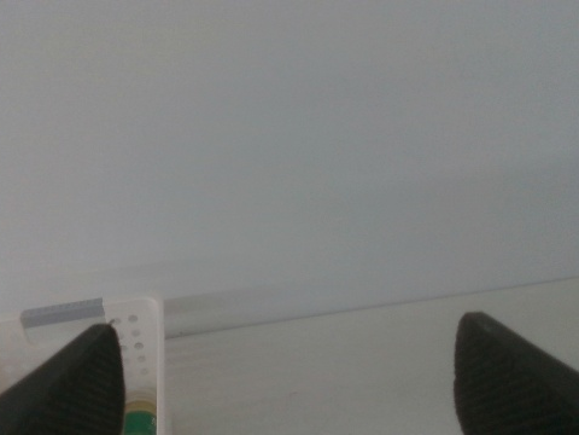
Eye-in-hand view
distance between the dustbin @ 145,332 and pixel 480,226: 42 cm
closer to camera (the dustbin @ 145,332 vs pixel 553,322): The dustbin @ 145,332
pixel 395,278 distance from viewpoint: 71 cm
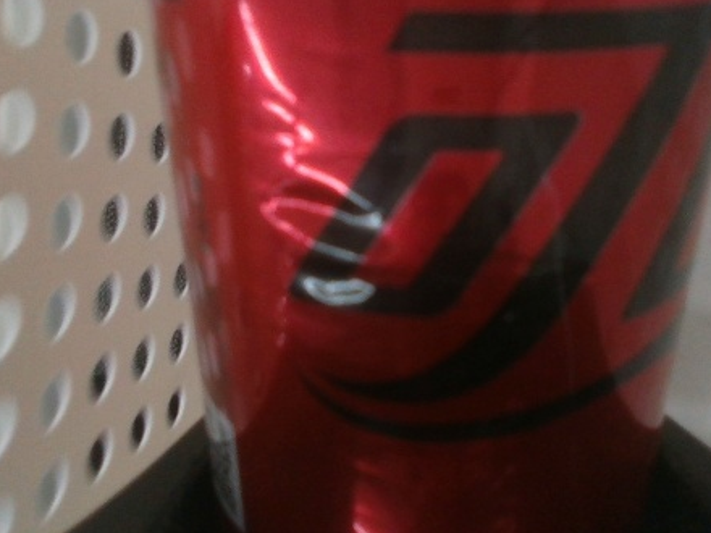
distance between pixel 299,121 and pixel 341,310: 3 cm
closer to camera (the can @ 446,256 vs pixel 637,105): The can @ 446,256
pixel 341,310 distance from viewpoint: 8 cm
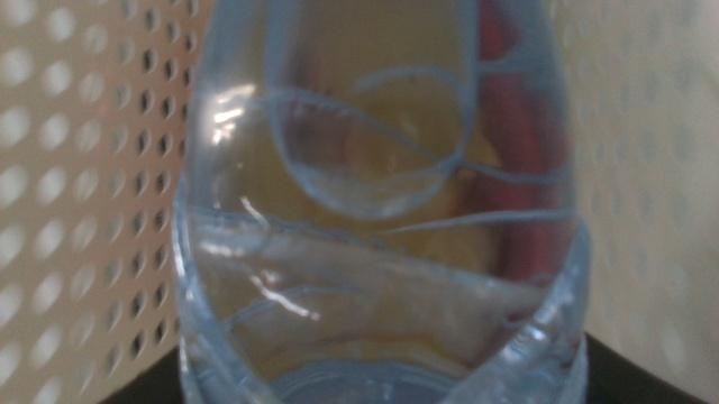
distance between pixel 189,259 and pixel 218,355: 16 cm
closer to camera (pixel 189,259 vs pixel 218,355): Pixel 218,355
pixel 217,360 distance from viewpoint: 9 cm
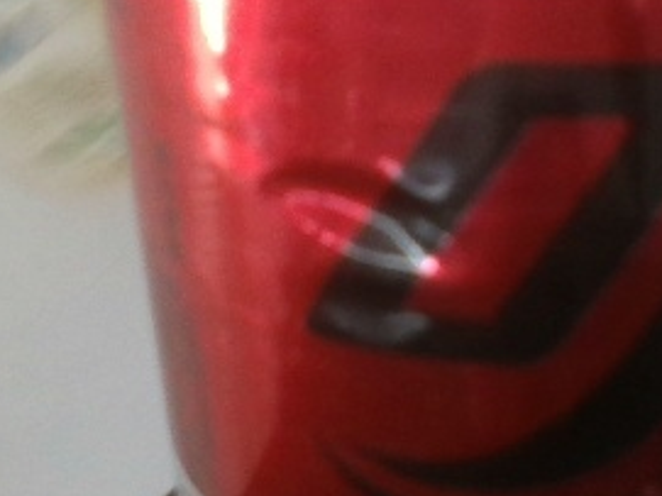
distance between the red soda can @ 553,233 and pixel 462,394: 4 cm
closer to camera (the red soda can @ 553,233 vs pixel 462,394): Pixel 462,394
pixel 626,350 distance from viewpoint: 11 cm
